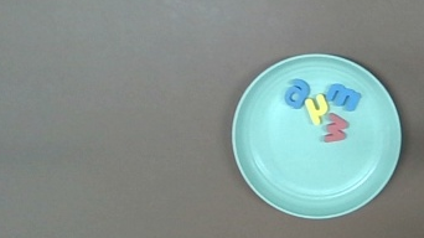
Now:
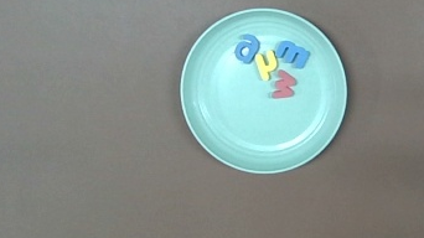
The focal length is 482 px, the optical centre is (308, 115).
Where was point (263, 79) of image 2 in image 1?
[314, 124]
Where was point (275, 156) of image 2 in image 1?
[330, 200]
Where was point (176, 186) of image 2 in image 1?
[231, 232]
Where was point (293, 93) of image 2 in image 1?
[345, 136]
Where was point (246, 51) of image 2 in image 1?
[296, 96]
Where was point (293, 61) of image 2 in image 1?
[344, 104]
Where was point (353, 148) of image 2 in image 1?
[409, 188]
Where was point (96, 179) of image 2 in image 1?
[152, 227]
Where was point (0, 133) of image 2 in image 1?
[59, 185]
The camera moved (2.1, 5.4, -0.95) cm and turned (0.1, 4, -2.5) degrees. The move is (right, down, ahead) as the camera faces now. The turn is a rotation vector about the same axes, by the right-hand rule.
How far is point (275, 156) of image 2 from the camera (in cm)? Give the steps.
Same point in image 1: (330, 200)
Lens distortion: small
Corrected for the turn = (330, 200) rotated by (-0.1, -4, 2.5) degrees = (293, 201)
Disparity in y = 201 − 156 = 45 px
Pixels from centre = 201 − 115 = 86 px
Depth = (focal length × move down − pixels from centre × move ahead) / disparity = (482 × 5.4 − 86 × (-0.95)) / 45 = (2602.8 − (-81.7)) / 45 = 2684.5 / 45 = 59.7 cm
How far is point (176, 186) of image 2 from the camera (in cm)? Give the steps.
Same point in image 1: (231, 232)
Lens distortion: small
Corrected for the turn = (231, 232) rotated by (-0.1, -4, 2.5) degrees = (191, 230)
Disparity in y = 230 − 186 = 44 px
Pixels from centre = 230 − 115 = 115 px
Depth = (focal length × move down − pixels from centre × move ahead) / disparity = (482 × 5.4 − 115 × (-0.95)) / 44 = (2602.8 − (-109.25)) / 44 = 2712.05 / 44 = 61.6 cm
